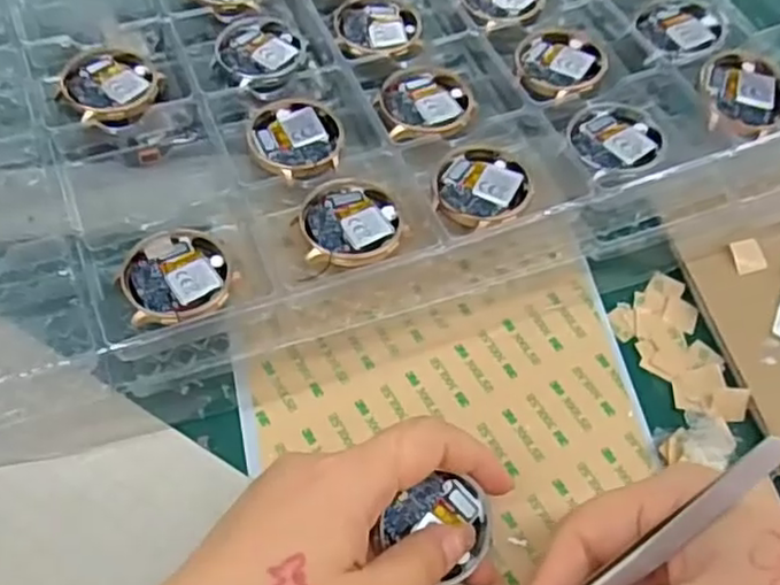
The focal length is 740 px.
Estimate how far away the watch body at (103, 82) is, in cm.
35.6
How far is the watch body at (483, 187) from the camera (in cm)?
33.4
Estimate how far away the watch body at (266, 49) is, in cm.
37.2
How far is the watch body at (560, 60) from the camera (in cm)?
37.0
